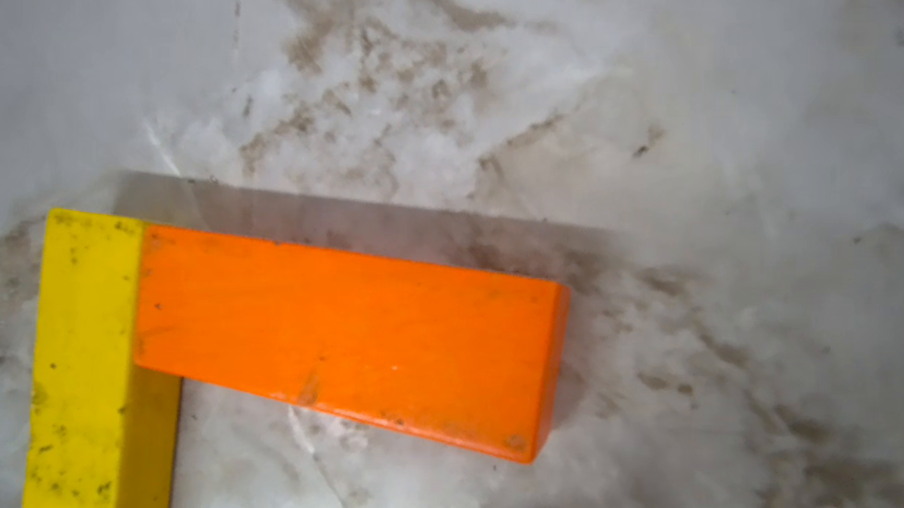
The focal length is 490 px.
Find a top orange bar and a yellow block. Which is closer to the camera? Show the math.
Top orange bar: pixel (416, 348), depth ≈ 8.7 cm
Yellow block: pixel (102, 406), depth ≈ 10.7 cm
Depths: 8.7 < 10.7
Closer to the camera: top orange bar
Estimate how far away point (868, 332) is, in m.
0.080
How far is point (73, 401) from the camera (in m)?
0.110
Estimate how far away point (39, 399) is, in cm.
11.3
